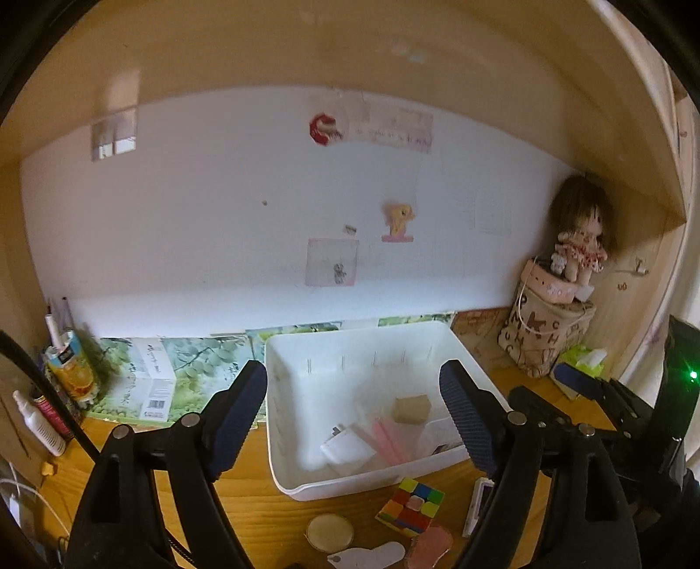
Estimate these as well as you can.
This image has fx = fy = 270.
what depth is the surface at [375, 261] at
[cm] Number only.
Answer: 38.2
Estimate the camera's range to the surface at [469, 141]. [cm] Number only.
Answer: 32.0
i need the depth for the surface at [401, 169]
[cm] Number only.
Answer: 32.3
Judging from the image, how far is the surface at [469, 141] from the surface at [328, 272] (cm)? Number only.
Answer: 28.6
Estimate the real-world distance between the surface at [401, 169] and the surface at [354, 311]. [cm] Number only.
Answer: 22.1
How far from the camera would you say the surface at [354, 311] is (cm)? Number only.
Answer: 41.5
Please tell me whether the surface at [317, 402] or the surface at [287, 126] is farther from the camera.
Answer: surface at [317, 402]
